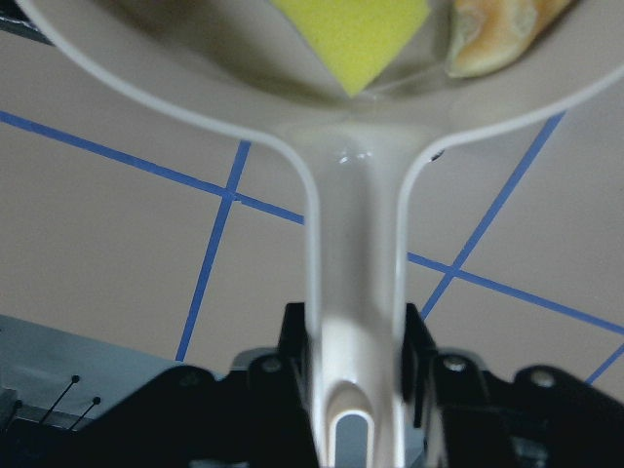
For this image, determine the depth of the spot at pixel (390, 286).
Measured from the camera, the spot at pixel (390, 286) is 143 mm away.
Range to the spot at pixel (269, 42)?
The distance between the lens and the spot at pixel (269, 42) is 172 mm.
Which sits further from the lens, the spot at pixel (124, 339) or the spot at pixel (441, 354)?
Between the spot at pixel (124, 339) and the spot at pixel (441, 354), the one that lies farther from the camera is the spot at pixel (124, 339).
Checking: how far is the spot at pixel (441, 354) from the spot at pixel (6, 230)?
Going straight from the spot at pixel (441, 354) to the spot at pixel (6, 230) covers 466 mm.
